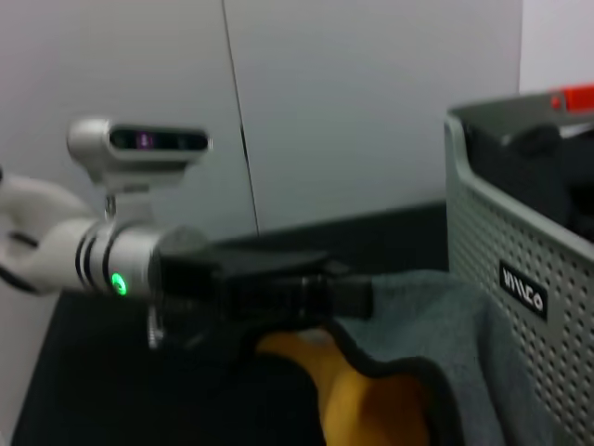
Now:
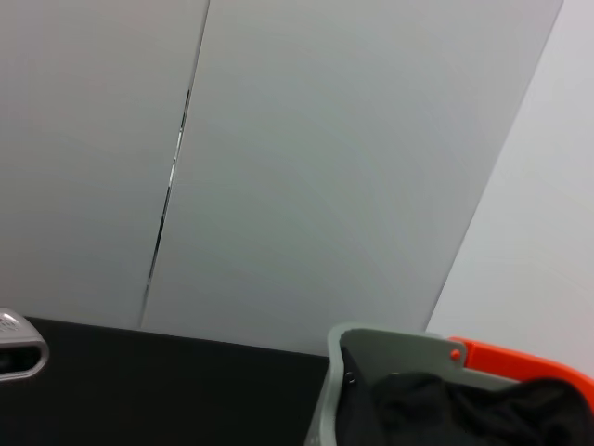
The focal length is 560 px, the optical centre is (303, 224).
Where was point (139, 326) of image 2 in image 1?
[259, 229]
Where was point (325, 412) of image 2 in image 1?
[458, 161]
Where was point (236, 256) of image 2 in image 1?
[318, 136]
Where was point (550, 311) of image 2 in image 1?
out of view
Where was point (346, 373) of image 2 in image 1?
[465, 130]
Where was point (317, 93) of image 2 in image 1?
out of view
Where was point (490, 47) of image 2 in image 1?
out of view
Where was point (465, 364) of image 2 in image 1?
[568, 109]
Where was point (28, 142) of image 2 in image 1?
[108, 94]
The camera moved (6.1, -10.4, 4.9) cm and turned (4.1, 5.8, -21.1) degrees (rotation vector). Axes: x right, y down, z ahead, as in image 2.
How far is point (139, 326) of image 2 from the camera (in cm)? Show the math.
Match in image 1: (259, 229)
Lens distortion: small
Without the rotation = (259, 229) rotated by (-4.1, -5.8, 21.1) degrees = (196, 242)
Shift in y = 242 − 326 = -84 px
Pixels from centre = 242 − 224 = 18 px
Depth = (focal length × move down − pixels from centre × move ahead) ÷ shift = (560 × (-10.4) − 18 × 4.9) ÷ (-84) = (-5824 − 88.2) ÷ (-84) = -5912.2 ÷ (-84) = 70.4 cm
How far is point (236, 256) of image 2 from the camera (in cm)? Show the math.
Match in image 1: (318, 136)
Lens distortion: small
Without the rotation = (318, 136) rotated by (-4.1, -5.8, 21.1) degrees = (286, 177)
Shift in y = 177 − 256 = -79 px
Pixels from centre = 177 − 224 = -47 px
Depth = (focal length × move down − pixels from centre × move ahead) ÷ shift = (560 × (-10.4) − (-47) × 4.9) ÷ (-79) = (-5824 − (-230.3)) ÷ (-79) = -5593.7 ÷ (-79) = 70.8 cm
